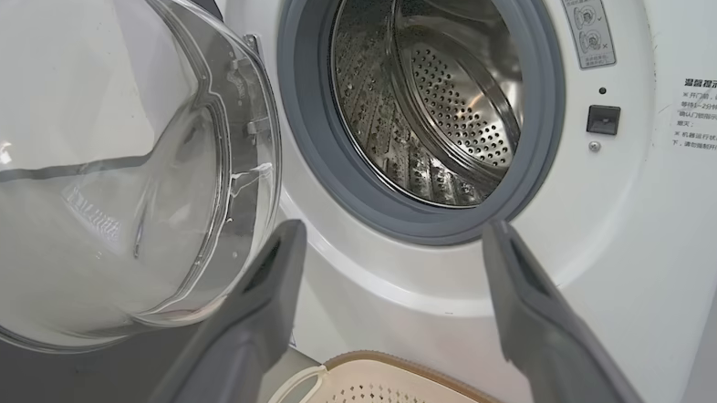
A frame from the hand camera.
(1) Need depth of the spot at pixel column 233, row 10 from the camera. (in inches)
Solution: about 20.2 in
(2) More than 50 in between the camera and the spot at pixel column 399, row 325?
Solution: no
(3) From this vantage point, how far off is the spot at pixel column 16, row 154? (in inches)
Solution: about 10.5 in
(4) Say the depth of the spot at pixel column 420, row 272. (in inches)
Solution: about 20.7 in
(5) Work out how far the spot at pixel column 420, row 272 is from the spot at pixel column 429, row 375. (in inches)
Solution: about 4.9 in
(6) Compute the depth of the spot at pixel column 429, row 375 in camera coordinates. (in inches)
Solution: about 21.4 in
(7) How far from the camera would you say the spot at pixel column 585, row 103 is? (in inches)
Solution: about 13.1 in
